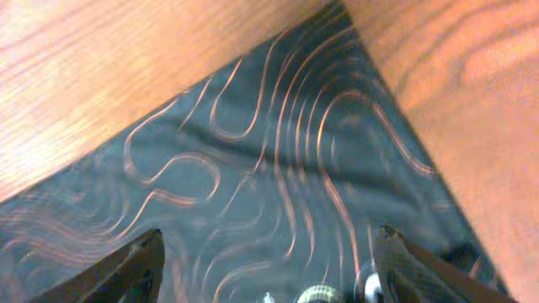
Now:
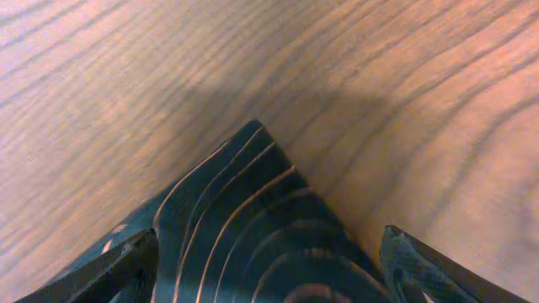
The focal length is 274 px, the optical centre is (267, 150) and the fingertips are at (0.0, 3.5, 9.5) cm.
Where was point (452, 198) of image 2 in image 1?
[428, 56]
